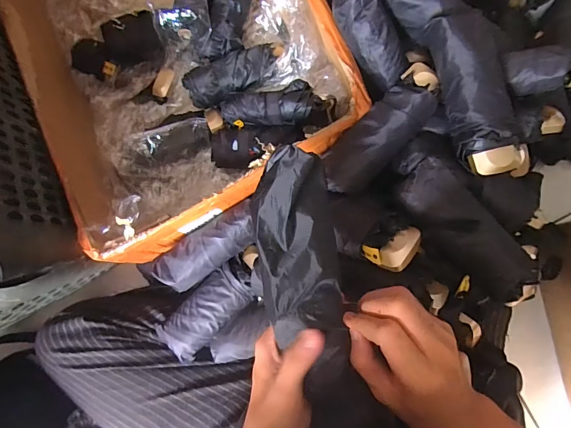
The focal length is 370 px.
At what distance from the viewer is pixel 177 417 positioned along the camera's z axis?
18.20 inches

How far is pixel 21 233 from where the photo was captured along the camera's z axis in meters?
0.380

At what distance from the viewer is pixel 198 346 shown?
18.76 inches

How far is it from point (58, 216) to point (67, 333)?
0.169 m

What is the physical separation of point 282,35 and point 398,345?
0.515 m

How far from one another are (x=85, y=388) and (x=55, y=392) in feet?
0.221

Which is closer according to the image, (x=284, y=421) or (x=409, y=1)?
(x=284, y=421)

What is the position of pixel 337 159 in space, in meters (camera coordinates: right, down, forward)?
(0.057, -0.060, 0.400)

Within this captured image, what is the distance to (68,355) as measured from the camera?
0.484 metres

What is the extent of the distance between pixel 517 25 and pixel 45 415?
2.805ft

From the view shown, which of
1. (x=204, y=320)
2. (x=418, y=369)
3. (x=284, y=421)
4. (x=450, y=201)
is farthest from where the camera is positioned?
(x=204, y=320)

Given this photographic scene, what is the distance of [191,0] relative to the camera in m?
0.554

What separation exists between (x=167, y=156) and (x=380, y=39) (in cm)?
34.6

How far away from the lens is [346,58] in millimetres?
424

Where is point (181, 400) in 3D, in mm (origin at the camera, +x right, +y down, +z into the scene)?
(-134, 239, 469)

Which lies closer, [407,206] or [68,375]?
[407,206]

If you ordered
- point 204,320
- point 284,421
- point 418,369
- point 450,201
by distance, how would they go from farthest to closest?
point 204,320 → point 450,201 → point 284,421 → point 418,369

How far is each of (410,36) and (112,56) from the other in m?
0.457

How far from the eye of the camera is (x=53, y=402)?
499 mm

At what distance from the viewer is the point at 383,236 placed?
0.348 meters

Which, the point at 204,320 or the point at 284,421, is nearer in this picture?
the point at 284,421

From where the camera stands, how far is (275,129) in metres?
0.562

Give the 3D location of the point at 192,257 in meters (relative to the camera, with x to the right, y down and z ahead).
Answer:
(-0.114, 0.053, 0.446)
